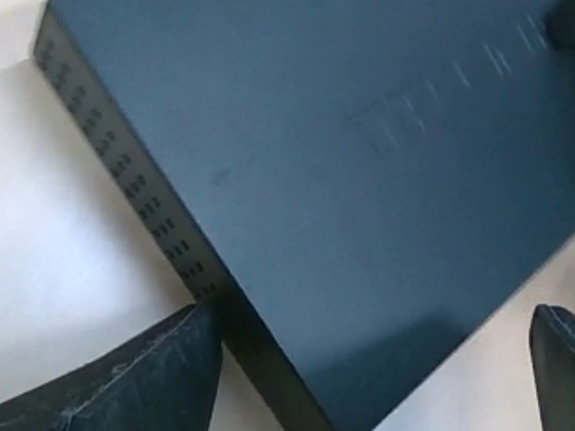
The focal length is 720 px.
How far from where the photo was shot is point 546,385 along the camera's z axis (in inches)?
5.37

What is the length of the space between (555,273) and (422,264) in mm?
69

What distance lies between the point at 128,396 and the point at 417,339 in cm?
6.0

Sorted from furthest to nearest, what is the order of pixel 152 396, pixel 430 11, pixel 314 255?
pixel 430 11
pixel 314 255
pixel 152 396

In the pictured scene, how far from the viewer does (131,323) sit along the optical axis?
14.6 cm

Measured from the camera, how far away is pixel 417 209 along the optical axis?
0.147 metres

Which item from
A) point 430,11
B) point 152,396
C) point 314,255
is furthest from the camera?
point 430,11

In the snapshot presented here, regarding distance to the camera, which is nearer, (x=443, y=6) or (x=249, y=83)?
(x=249, y=83)

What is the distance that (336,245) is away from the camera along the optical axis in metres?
0.139

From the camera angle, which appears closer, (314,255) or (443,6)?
(314,255)

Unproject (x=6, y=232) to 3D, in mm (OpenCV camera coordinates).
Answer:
(-50, 3, 140)

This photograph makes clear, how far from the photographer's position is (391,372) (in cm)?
13.8

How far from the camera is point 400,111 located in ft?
0.495

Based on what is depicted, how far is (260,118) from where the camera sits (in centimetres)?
13.7

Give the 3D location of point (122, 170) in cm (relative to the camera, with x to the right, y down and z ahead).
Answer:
(-3.0, -0.8, 14.1)

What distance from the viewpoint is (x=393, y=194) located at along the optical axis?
0.146m

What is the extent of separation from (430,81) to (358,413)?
0.235ft

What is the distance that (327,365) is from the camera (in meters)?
0.133

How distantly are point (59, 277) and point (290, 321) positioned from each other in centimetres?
4.5

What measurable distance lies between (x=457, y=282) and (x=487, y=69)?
5.1 centimetres

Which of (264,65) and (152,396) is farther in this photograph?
(264,65)

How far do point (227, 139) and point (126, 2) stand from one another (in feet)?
0.094

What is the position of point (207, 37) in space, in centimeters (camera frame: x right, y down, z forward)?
(-1.4, -3.2, 13.6)
